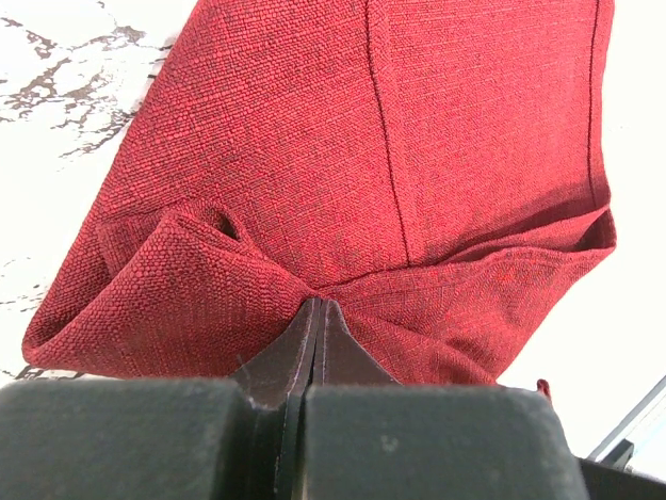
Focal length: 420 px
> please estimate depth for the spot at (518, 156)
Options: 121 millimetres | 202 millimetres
202 millimetres
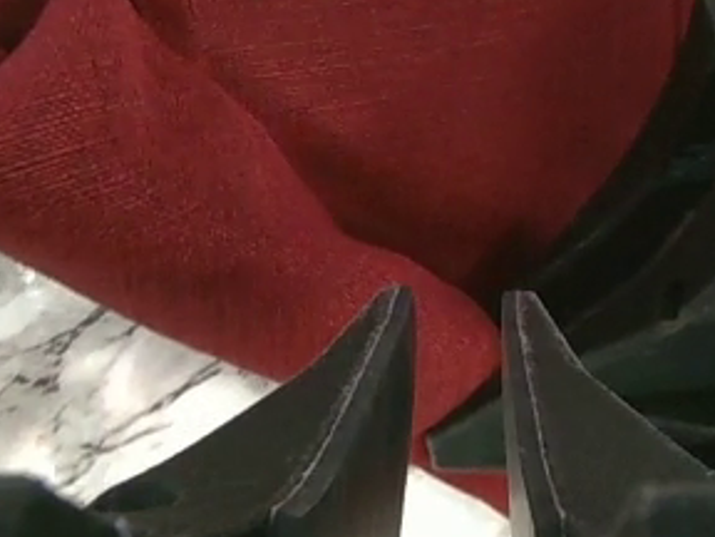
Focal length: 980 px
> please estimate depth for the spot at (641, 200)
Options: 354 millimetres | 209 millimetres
209 millimetres
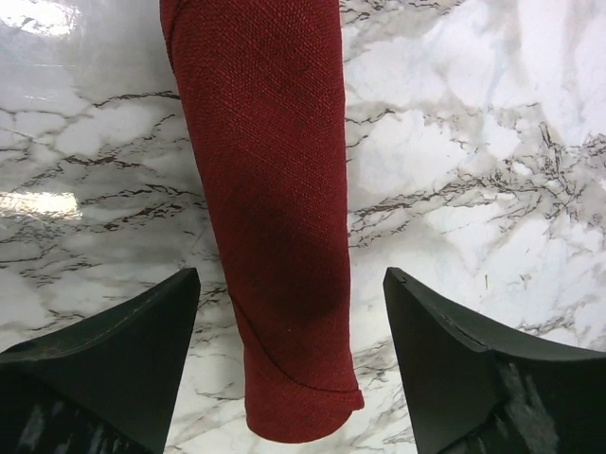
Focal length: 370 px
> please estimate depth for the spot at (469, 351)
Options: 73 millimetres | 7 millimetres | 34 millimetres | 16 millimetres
73 millimetres
